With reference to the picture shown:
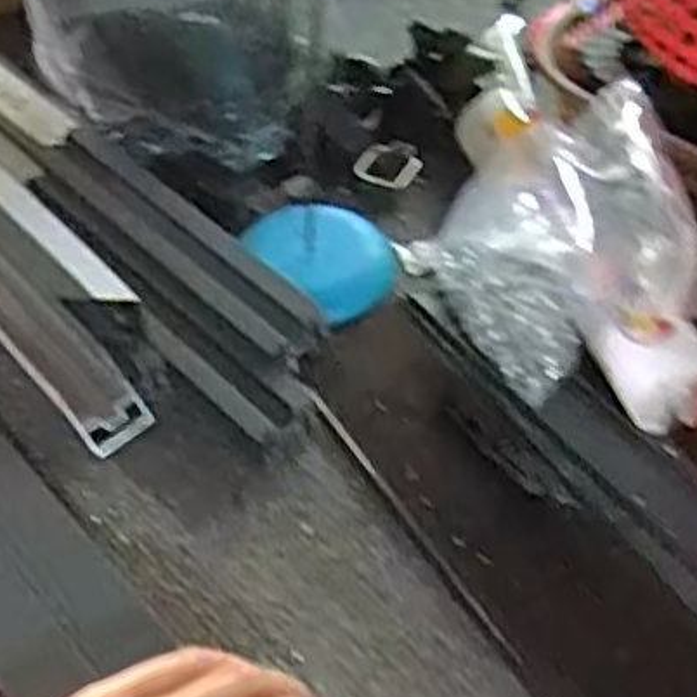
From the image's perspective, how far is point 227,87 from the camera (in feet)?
1.938

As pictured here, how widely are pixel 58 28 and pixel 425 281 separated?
254 millimetres

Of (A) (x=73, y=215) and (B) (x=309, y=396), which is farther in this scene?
(A) (x=73, y=215)

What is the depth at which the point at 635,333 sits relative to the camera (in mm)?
477

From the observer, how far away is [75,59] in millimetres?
609

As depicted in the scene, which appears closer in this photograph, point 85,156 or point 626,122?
point 626,122

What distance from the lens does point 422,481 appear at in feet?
1.591

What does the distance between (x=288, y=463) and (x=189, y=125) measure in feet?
0.735

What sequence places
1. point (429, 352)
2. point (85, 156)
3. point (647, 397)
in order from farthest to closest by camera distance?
1. point (85, 156)
2. point (429, 352)
3. point (647, 397)

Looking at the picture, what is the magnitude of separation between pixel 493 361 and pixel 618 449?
0.074 metres

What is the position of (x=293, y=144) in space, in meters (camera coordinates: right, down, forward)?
(-0.032, -0.120, 0.623)

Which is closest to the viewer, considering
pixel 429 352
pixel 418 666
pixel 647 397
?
pixel 418 666

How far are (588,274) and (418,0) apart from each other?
333mm

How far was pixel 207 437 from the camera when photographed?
1.637 ft

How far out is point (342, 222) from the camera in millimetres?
584

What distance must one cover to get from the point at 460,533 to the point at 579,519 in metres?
0.052

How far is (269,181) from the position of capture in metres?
0.620

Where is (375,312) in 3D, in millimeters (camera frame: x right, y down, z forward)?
(14, -19, 550)

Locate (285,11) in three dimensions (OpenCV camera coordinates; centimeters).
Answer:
(-3.4, -18.3, 57.0)

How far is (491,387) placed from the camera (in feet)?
1.706

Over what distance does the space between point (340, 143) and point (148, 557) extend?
0.275 m

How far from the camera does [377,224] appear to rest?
590 millimetres
